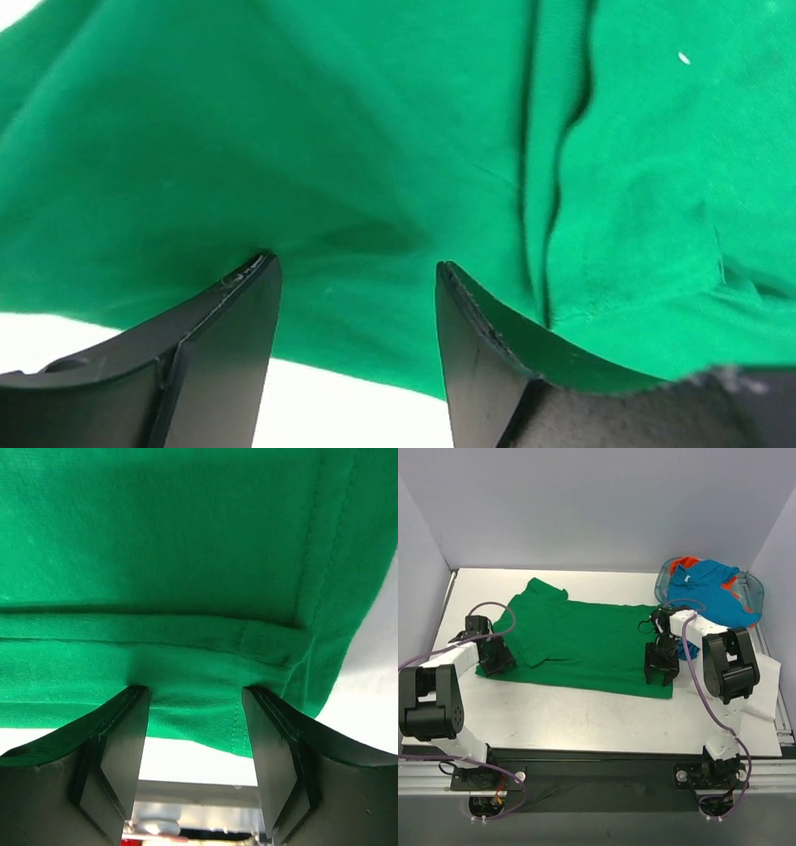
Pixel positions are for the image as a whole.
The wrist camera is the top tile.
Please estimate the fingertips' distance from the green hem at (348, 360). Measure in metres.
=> 0.045 meters
